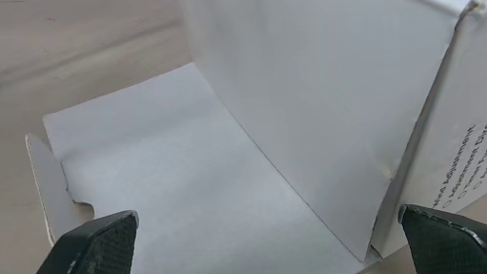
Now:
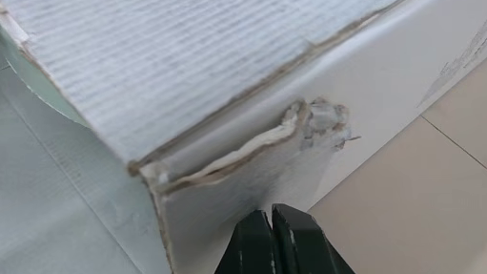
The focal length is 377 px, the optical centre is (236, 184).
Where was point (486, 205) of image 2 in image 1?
out of view
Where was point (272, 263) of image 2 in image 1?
on the gripper
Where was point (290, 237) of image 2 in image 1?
on the gripper
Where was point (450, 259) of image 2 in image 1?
out of view
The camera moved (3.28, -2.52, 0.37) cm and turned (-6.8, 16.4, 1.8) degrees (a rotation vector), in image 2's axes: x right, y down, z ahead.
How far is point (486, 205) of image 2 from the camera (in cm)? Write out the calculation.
Same point in image 1: out of view, so can't triangulate
Estimated depth ≈ 15.8 cm
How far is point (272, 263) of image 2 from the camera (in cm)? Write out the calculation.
Same point in image 1: it moves with the camera, so can't triangulate
Estimated depth ≈ 6.8 cm
